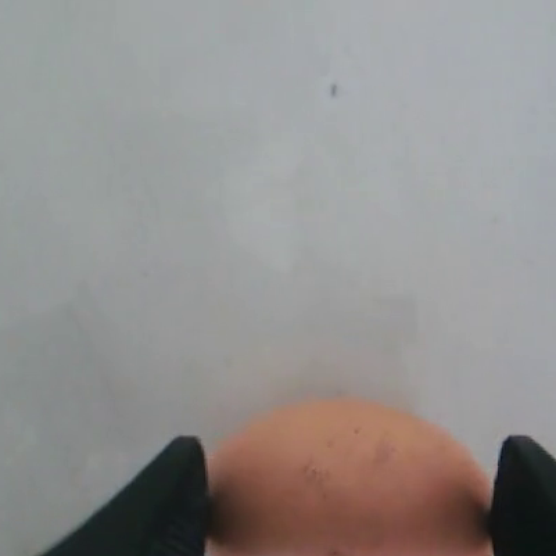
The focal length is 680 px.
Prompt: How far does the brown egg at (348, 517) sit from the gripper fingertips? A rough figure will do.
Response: 11 mm

